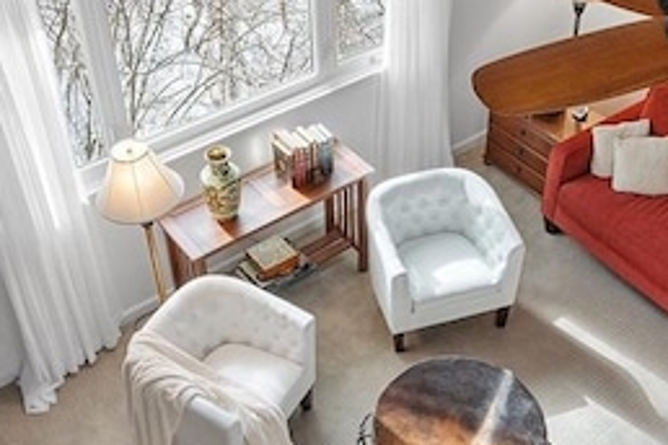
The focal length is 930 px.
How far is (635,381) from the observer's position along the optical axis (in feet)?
13.7

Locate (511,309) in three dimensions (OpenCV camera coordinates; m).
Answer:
(0.85, 0.40, 4.49)

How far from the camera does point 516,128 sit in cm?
505

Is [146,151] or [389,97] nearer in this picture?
[146,151]

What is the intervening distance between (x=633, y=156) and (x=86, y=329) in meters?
2.67

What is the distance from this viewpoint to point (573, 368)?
13.9 ft

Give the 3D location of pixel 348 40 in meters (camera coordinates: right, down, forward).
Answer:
(0.07, -0.94, 4.70)

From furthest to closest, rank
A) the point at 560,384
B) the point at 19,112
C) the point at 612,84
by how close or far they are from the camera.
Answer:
the point at 560,384, the point at 19,112, the point at 612,84

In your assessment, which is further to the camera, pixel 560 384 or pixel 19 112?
pixel 560 384

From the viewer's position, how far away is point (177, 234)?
13.4 ft

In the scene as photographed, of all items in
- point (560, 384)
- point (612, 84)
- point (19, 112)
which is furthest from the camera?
point (560, 384)

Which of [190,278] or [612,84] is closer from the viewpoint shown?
[612,84]

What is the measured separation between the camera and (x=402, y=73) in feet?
15.5

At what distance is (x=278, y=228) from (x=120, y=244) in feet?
2.62

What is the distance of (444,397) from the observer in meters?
3.62

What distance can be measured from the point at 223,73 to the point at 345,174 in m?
0.74

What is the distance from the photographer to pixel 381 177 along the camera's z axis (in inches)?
200

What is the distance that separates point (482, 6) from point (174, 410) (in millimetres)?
2774

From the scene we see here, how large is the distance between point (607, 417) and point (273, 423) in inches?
58.3

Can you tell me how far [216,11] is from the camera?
4.14 metres

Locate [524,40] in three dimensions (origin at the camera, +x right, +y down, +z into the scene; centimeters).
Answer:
(112, -107, 536)

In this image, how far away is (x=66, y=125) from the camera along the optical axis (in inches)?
147

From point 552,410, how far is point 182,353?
1603 mm
